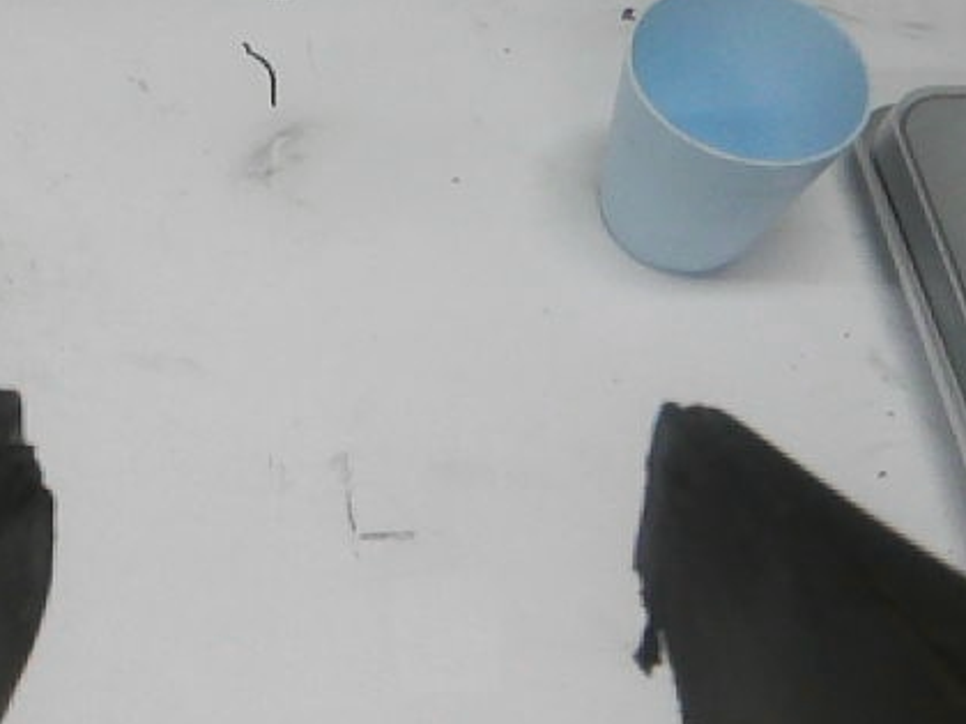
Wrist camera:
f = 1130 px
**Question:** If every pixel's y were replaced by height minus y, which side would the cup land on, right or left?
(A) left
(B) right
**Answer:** (B) right

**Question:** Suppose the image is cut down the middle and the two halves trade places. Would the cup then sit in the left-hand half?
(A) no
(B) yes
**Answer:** (B) yes

